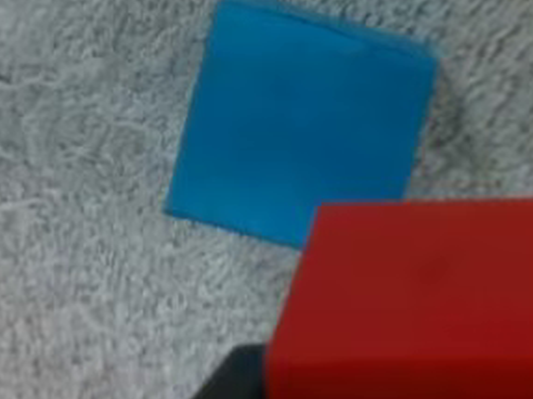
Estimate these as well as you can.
<question>Given the blue cube located at (309, 101) and the red cube located at (487, 368), return the one farther from the camera.</question>
<answer>blue cube</answer>
<question>width check, the blue cube located at (309, 101) vs 80 millimeters: is it wider
Yes or no?</question>
<answer>No</answer>
<question>What's the as-the-crow-flies distance from the blue cube located at (309, 101) to the red cube located at (487, 368)? Measure in millimeters.</question>
<answer>113</answer>
